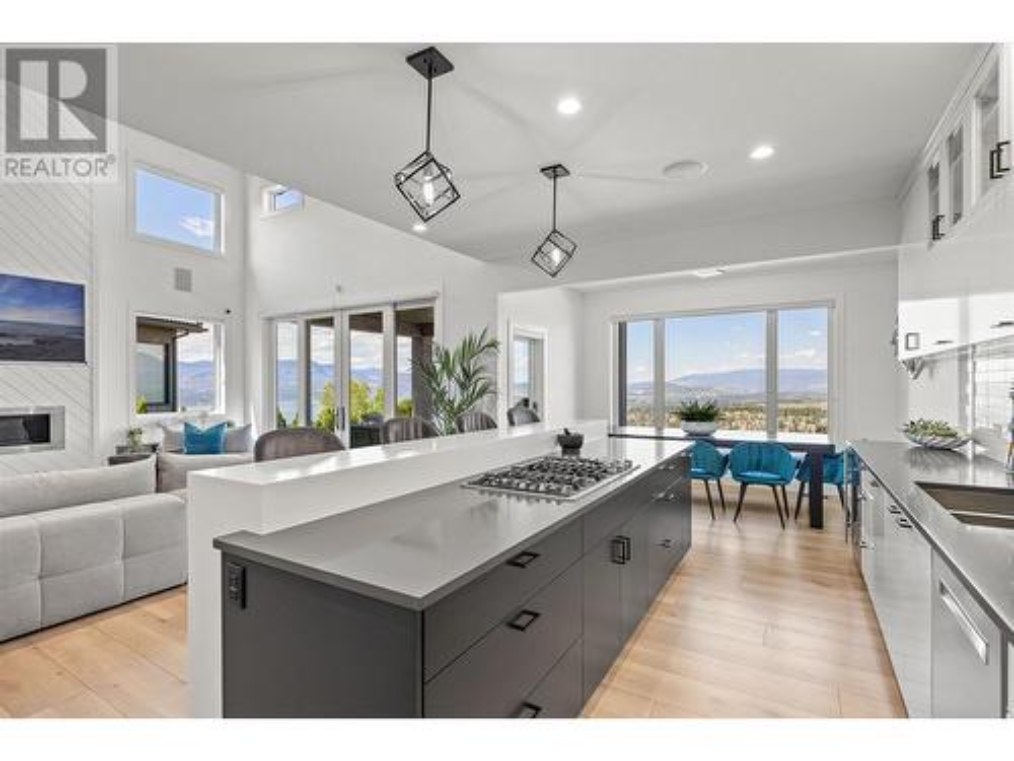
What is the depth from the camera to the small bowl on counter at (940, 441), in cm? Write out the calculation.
Edge pixels: (905, 438), (970, 442)
Physical size across the view ≈ 37.3 cm
Size in the image = sqrt((970 - 905)^2 + (442 - 438)^2) = 65 px
Focal length ≈ 500 px
Depth = focal length * physical size / size in the image = 500 * 37.3 / 65 = 286.9 cm
